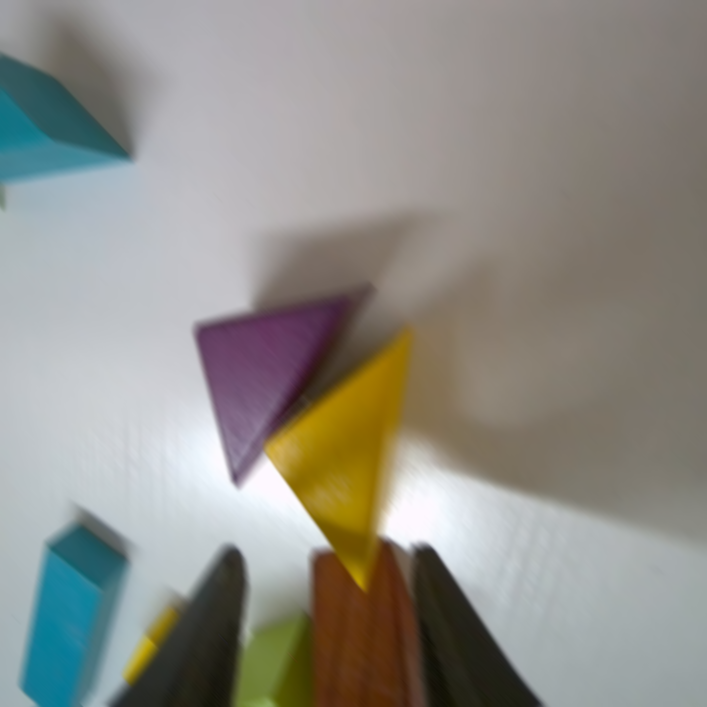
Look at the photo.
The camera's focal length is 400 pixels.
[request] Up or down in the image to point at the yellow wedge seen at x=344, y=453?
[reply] Up
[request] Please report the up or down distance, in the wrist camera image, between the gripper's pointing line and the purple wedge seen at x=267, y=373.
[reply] 40 mm up
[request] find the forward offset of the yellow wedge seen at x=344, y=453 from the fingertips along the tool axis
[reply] Approximately 11 mm
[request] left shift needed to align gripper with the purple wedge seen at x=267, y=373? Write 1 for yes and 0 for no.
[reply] 1
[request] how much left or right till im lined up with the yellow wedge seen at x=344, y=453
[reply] 5 mm right
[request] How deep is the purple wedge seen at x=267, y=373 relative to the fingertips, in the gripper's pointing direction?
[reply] Approximately 20 mm
